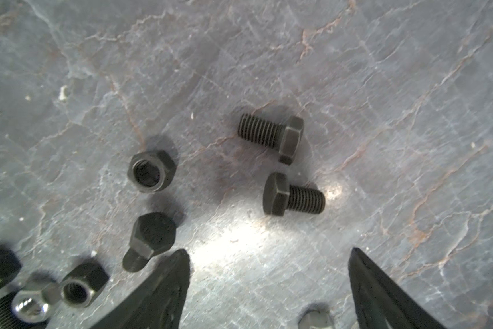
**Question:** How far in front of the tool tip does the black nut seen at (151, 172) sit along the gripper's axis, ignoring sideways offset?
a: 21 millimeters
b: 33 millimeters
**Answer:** b

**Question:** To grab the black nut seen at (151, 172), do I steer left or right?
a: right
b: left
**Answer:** b

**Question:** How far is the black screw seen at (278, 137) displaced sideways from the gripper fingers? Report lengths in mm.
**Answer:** 6 millimeters to the right

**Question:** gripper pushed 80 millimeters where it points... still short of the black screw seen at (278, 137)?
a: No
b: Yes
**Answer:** a

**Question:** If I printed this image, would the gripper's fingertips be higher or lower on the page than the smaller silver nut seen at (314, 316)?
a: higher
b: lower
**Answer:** a

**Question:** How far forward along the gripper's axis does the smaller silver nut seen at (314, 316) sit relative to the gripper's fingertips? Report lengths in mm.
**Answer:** 9 millimeters

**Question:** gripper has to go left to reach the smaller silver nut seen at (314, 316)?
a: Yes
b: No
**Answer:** b

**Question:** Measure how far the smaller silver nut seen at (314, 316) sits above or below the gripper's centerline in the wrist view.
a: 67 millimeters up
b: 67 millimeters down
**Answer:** b

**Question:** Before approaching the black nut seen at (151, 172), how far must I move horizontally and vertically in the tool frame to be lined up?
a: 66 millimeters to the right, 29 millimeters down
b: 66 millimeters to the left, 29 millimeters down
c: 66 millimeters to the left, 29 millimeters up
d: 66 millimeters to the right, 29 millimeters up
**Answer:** c

